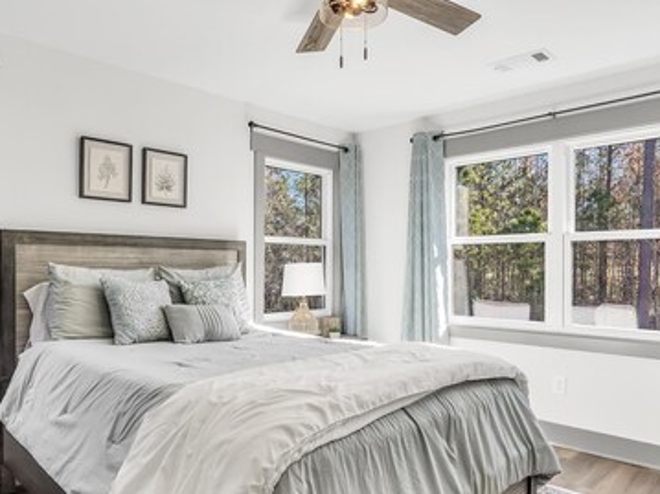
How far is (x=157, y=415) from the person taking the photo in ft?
5.18

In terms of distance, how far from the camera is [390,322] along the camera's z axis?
4766 millimetres

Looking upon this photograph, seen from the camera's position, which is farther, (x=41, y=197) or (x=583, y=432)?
(x=583, y=432)

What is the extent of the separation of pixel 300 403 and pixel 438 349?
1041 mm

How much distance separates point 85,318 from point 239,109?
2063mm

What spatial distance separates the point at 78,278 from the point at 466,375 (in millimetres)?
2055

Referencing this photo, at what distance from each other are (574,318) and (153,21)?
3248 mm

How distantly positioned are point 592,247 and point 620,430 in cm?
123

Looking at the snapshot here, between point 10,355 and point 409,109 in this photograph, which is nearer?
point 10,355

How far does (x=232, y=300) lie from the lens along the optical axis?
327 centimetres

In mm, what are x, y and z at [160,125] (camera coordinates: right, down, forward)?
(-1125, -788, 3648)

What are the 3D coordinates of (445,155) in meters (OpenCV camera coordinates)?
(0.91, -0.71, 4.49)

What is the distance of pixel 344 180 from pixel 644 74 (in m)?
2.31

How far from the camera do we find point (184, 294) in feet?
10.2

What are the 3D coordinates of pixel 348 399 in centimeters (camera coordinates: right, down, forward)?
(5, 44, 153)

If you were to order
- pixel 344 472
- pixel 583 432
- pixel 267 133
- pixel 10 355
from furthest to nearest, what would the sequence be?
1. pixel 267 133
2. pixel 583 432
3. pixel 10 355
4. pixel 344 472

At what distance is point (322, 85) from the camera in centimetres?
384

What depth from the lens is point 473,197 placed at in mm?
4467

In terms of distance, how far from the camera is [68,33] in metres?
2.98

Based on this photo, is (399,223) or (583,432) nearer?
(583,432)

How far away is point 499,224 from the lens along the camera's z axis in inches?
169

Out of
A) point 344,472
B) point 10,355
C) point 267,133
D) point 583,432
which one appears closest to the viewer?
point 344,472

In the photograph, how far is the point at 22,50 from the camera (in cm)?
303
